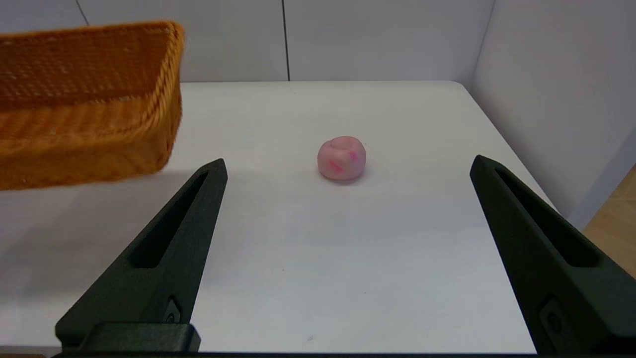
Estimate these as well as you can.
**Can I get the width of the pale-pink peach? Reply in plain English.**
Roughly 6.0 cm.

**What distance separates the orange-brown wicker basket seen at (x=91, y=93) from the pale-pink peach seen at (x=341, y=153)? Reply in plain English.**
Around 28.7 cm, point to point.

